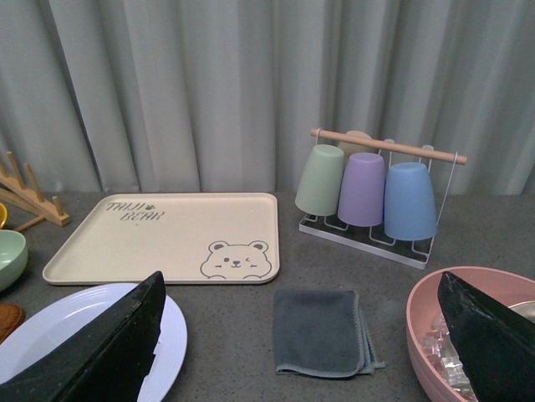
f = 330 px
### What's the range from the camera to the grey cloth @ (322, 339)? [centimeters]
The camera is 42.1 cm from the grey cloth @ (322, 339).

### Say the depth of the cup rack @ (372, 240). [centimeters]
Around 59.8 cm.

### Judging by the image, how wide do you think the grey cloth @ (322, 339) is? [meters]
0.123 m

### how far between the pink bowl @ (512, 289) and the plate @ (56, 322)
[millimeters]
Roughly 563 mm.

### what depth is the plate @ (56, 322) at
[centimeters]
The depth is 42.0 cm.

